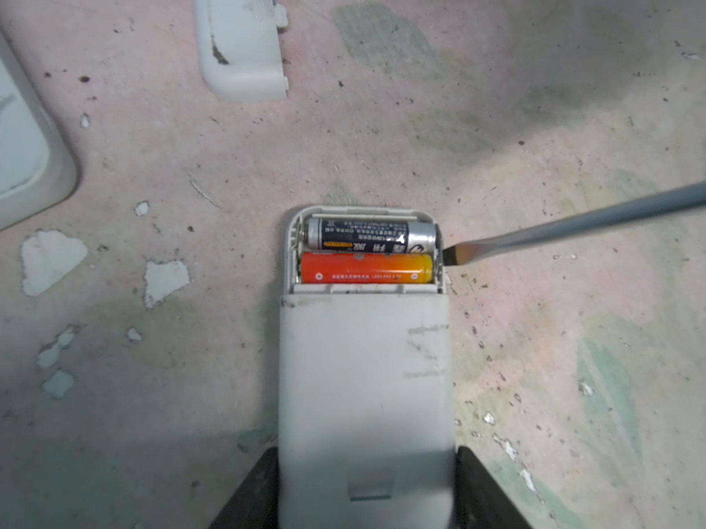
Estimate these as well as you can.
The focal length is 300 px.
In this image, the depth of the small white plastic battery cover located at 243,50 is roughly 10.6 cm.
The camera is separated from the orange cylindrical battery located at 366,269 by 9.3 cm.
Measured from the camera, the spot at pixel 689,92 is 13.7 cm away.
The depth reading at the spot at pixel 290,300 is 8.7 cm.
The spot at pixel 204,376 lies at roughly 9.3 cm from the camera.
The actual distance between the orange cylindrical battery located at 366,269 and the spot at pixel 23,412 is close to 10.7 cm.
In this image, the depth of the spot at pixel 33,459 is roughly 8.5 cm.
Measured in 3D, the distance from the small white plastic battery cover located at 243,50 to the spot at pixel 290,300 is 8.1 cm.
